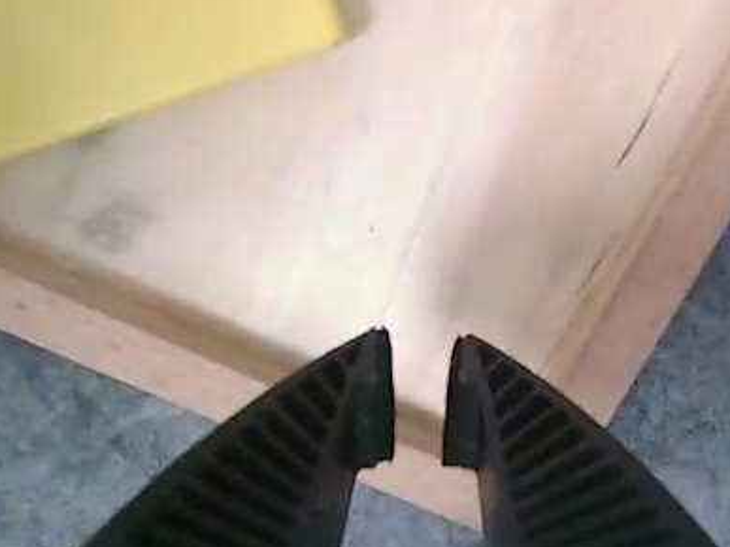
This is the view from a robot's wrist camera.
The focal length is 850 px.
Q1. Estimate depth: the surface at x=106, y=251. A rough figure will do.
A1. Approx. 14 centimetres

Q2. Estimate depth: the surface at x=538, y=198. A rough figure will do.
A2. Approx. 13 centimetres

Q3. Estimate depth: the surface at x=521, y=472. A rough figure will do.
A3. Approx. 9 centimetres

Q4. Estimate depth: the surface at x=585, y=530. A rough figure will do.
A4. Approx. 8 centimetres

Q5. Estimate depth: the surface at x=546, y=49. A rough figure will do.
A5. Approx. 12 centimetres

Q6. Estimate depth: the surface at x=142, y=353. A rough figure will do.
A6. Approx. 14 centimetres

